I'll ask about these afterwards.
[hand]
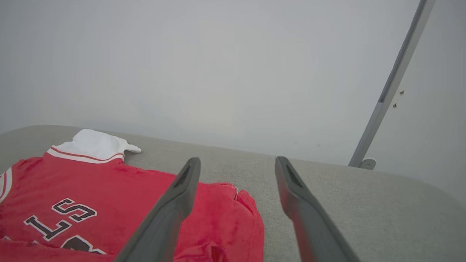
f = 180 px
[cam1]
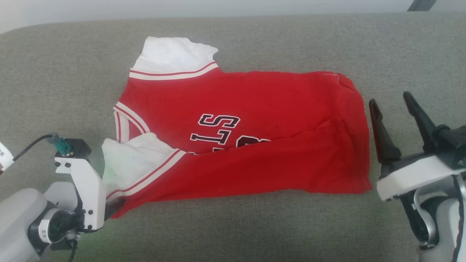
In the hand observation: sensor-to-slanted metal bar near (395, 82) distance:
46.5cm.
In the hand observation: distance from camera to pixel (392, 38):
38.5cm.
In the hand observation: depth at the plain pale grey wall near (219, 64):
47.1cm.
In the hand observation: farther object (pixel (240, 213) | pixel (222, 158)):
Pixel (222, 158).
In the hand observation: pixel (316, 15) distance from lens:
38.5cm.
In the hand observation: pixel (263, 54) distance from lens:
44.4cm.
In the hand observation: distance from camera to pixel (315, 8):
37.7cm.
